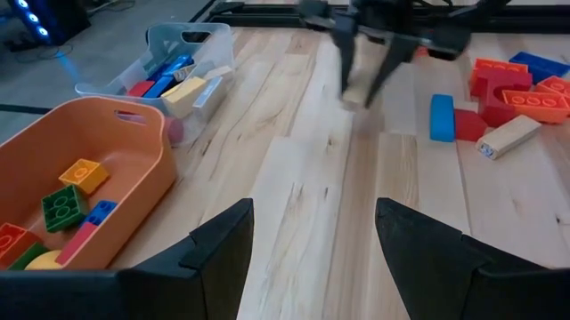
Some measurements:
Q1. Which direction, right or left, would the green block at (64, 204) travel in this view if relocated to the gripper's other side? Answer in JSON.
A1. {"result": "right"}

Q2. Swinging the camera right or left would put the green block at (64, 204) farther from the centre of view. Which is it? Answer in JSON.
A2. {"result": "right"}

